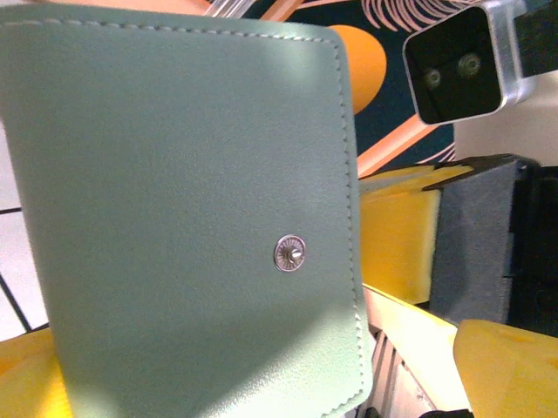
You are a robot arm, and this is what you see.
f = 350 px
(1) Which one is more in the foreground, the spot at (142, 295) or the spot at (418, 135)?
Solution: the spot at (142, 295)
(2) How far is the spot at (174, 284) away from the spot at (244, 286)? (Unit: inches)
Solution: approx. 0.6 inches
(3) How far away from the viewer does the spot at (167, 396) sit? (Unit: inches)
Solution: approx. 2.9 inches
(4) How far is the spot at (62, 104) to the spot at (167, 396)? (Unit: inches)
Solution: approx. 2.4 inches
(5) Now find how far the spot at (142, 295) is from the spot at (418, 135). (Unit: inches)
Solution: approx. 25.8 inches
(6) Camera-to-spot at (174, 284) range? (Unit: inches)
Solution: approx. 2.8 inches
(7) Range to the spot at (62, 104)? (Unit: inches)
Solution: approx. 2.3 inches
